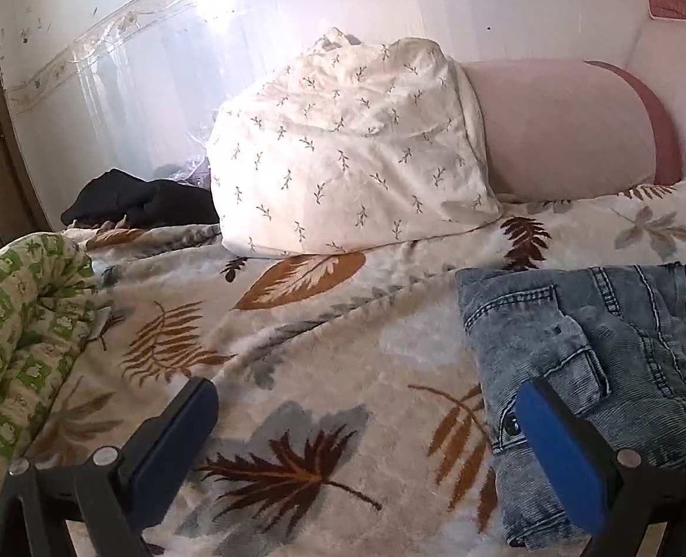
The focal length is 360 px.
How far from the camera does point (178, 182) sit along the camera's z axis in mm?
606

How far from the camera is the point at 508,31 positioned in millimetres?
589

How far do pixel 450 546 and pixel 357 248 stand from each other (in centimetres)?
35.0

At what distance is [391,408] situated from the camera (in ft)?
0.845

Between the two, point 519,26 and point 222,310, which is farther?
point 519,26

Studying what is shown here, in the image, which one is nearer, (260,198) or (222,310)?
(222,310)

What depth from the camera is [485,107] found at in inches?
18.39

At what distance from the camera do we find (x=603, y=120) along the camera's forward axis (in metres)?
0.433

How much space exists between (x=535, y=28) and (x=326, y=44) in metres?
0.469

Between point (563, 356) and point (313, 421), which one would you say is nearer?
point (563, 356)

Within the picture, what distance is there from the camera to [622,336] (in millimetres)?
169

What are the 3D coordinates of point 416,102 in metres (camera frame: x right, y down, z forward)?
(0.098, -0.240, 0.443)

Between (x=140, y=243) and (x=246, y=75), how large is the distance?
1.490 ft

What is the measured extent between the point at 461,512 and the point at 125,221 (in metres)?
0.638

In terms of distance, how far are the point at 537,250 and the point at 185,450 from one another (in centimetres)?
39.3

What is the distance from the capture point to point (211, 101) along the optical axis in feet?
2.440

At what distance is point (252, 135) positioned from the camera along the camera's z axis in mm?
468

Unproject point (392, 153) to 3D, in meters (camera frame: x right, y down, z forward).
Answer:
(0.057, -0.148, 0.409)

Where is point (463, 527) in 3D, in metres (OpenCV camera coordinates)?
(0.069, 0.148, 0.168)

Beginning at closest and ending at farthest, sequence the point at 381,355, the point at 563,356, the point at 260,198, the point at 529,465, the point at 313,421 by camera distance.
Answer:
the point at 529,465 < the point at 563,356 < the point at 313,421 < the point at 381,355 < the point at 260,198

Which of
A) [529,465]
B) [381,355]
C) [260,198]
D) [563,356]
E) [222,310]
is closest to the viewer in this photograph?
[529,465]

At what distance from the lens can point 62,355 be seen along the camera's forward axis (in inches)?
13.47

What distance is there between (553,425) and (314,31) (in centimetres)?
80.9
